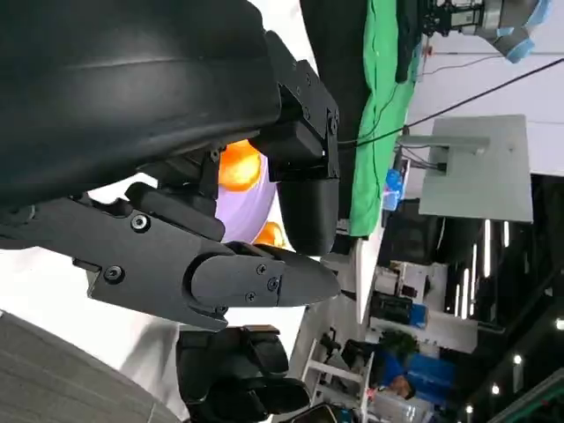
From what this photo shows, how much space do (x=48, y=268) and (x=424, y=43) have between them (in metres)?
1.465

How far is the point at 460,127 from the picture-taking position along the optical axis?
1321mm

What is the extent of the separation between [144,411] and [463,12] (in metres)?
1.708

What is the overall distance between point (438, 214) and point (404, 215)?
82.0 cm

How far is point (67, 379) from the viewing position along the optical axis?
1.034 metres

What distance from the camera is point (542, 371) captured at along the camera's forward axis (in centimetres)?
337.9

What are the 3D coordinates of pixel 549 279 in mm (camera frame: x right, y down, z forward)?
(2706, 692, 3531)

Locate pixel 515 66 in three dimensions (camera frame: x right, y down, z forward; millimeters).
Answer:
(1025, -658, 1534)

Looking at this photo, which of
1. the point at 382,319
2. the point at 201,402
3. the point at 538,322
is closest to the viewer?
the point at 201,402

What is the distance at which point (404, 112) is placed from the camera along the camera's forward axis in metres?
1.132

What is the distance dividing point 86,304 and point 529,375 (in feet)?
15.214

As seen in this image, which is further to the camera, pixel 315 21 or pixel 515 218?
pixel 515 218

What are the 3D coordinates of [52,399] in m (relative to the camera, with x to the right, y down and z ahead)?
(-0.680, 0.545, 0.996)

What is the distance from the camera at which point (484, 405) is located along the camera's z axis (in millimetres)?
4474

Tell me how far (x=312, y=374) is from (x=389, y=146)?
10.129 feet

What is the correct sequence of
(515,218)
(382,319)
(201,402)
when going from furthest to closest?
(382,319) → (515,218) → (201,402)

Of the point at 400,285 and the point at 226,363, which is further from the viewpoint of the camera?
the point at 400,285

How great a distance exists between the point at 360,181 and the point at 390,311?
165.18 inches

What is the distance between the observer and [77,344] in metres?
0.234

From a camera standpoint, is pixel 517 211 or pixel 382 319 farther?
pixel 382 319

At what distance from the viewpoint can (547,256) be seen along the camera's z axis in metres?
3.683

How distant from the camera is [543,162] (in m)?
1.794

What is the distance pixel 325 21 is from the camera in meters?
0.550
